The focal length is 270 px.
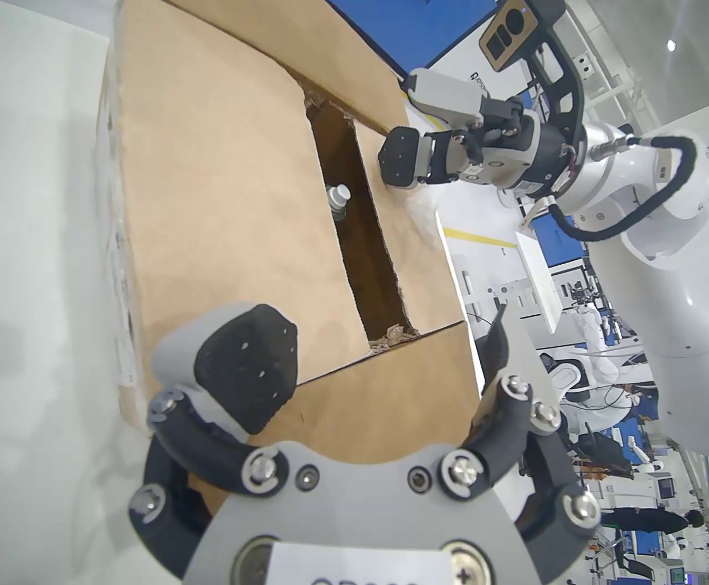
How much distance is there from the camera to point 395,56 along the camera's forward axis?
7.865 feet

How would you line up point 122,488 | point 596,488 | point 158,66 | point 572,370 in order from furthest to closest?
point 596,488, point 572,370, point 122,488, point 158,66

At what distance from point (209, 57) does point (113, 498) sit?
0.300m

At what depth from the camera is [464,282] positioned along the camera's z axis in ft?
8.059

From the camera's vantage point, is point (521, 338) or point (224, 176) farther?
point (224, 176)

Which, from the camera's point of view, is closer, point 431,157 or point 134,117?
point 134,117

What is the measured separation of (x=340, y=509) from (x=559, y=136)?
0.263 m

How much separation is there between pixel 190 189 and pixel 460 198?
3.496 metres

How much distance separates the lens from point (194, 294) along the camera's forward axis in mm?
107

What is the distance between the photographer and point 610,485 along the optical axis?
329.1cm

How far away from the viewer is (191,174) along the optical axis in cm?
11.7

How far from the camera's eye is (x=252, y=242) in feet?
0.425

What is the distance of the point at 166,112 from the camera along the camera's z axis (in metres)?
0.115

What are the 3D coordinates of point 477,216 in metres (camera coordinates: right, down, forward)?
(1.513, -0.994, 3.440)

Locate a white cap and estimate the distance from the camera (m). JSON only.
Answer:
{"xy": [338, 198], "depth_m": 0.272}

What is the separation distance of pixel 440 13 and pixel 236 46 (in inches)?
116.75

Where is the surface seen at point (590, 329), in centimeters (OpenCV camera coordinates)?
(130.0, 21.1, 144.5)

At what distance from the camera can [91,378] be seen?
186 millimetres
